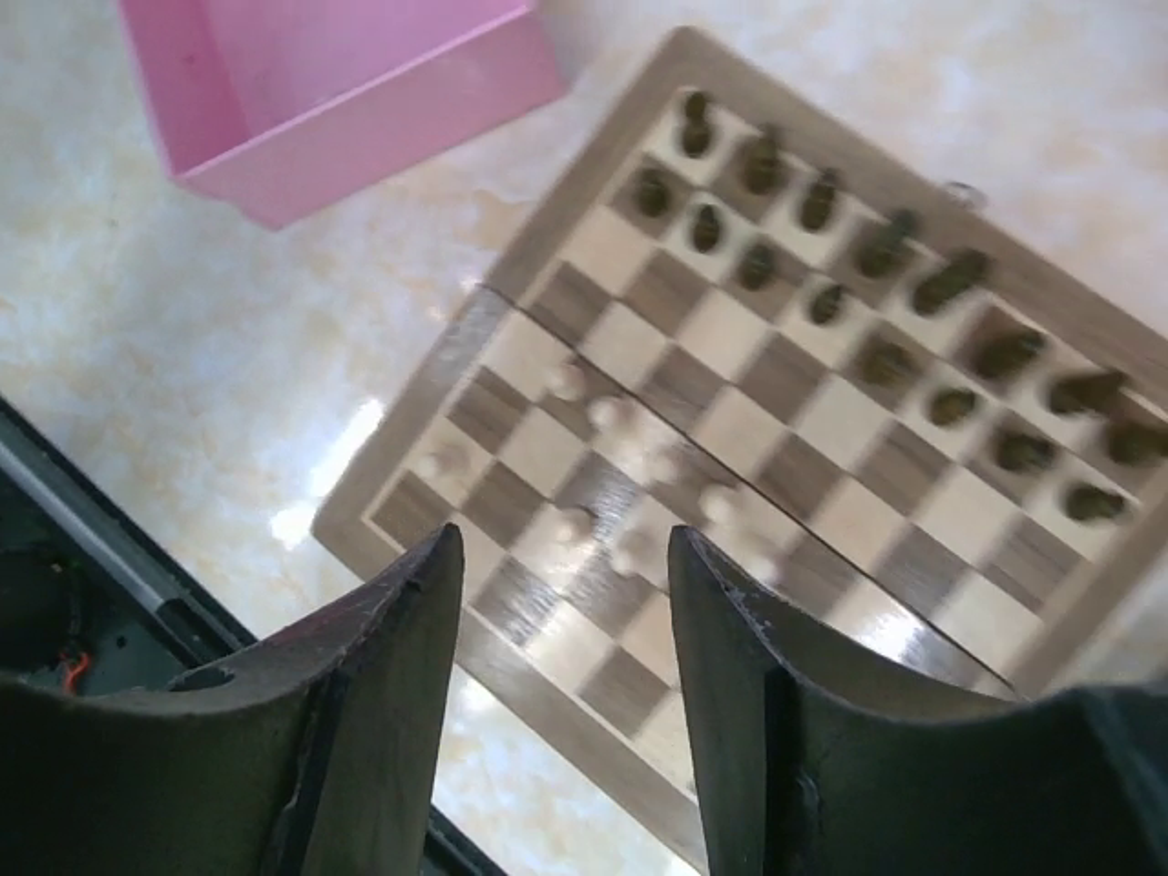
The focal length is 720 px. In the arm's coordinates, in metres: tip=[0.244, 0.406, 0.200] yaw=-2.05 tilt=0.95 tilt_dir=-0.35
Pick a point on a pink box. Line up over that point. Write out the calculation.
Pink box: at (274, 72)
Spot straight below the gripper: (634, 516)
Gap right in the picture ≈ -0.189 m
Gap up in the picture ≈ 0.225 m
Picture right, in the arm's axes = (cos(yaw), sin(yaw)) = (cos(-2.05), sin(-2.05)) = (-0.461, -0.887)
Picture up, in the arm's axes = (-sin(yaw), cos(yaw)) = (0.887, -0.461)
Move = gap right × picture right + gap up × picture up = -0.189 × (-0.461, -0.887) + 0.225 × (0.887, -0.461) = (0.287, 0.064) m
Target = tip + move = (0.244, 0.406) + (0.287, 0.064) = (0.531, 0.470) m
Length of the move = √(0.287² + 0.064²) = 0.294 m
Lined up already (within 0.02 m)? 0.294 ≥ 0.02, so no
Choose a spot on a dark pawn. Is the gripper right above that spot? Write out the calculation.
Dark pawn: at (1088, 502)
Spot straight below the gripper: (634, 516)
Gap right in the picture ≈ 0.174 m
Gap up in the picture ≈ 0.007 m
Picture right, in the arm's axes = (cos(yaw), sin(yaw)) = (cos(-2.05), sin(-2.05)) = (-0.461, -0.887)
Picture up, in the arm's axes = (-sin(yaw), cos(yaw)) = (0.887, -0.461)
Move = gap right × picture right + gap up × picture up = 0.174 × (-0.461, -0.887) + 0.007 × (0.887, -0.461) = (-0.074, -0.158) m
Target = tip + move = (0.244, 0.406) + (-0.074, -0.158) = (0.170, 0.248) m
Length of the move = √((-0.074)² + (-0.158)²) = 0.174 m
Lined up (within 0.02 m)? 0.174 ≥ 0.02, so no
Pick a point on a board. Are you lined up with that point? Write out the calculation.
Board: at (951, 561)
Spot straight below the gripper: (634, 516)
Gap right in the picture ≈ 0.128 m
Gap up in the picture ≈ -0.017 m
Picture right, in the arm's axes = (cos(yaw), sin(yaw)) = (cos(-2.05), sin(-2.05)) = (-0.461, -0.887)
Picture up, in the arm's axes = (-sin(yaw), cos(yaw)) = (0.887, -0.461)
Move = gap right × picture right + gap up × picture up = 0.128 × (-0.461, -0.887) + (-0.017) × (0.887, -0.461) = (-0.074, -0.106) m
Target = tip + move = (0.244, 0.406) + (-0.074, -0.106) = (0.170, 0.300) m
Length of the move = √((-0.074)² + (-0.106)²) = 0.129 m
Lined up (within 0.02 m)? 0.129 ≥ 0.02, so no
